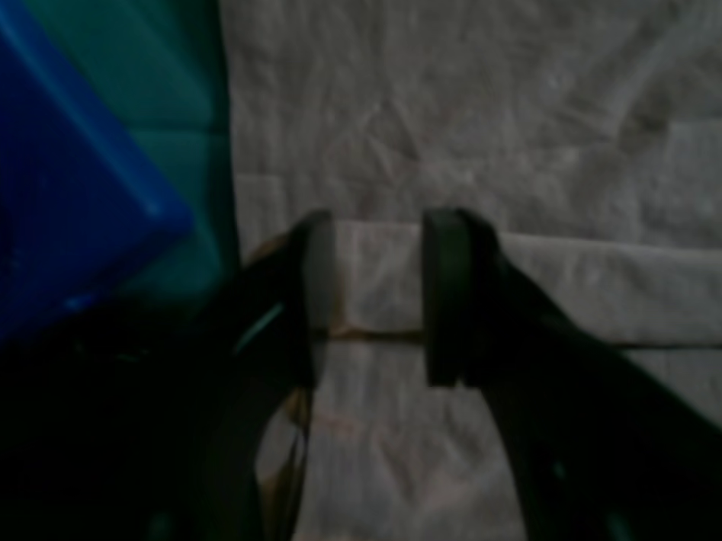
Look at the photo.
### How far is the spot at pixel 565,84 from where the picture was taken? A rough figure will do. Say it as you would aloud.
six inches

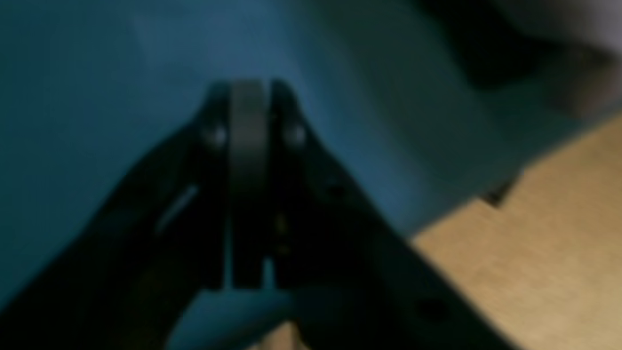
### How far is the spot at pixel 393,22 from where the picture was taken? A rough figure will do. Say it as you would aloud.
seven inches

